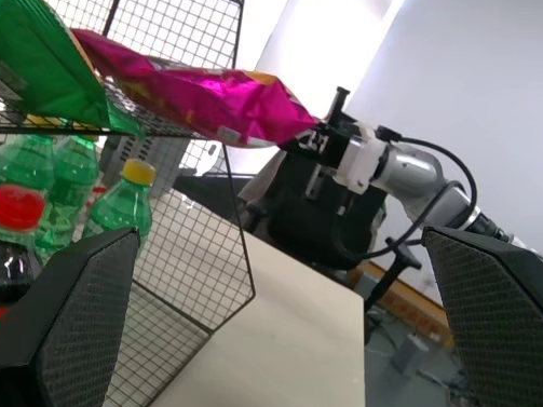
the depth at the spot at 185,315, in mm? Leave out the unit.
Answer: 479
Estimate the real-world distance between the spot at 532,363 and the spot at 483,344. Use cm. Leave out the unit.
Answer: 1.4
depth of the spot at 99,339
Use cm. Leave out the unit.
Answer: 7.5
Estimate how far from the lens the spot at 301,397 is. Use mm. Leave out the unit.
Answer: 460
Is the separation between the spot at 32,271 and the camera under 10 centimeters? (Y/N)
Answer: N
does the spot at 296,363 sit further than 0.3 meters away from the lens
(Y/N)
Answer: Y
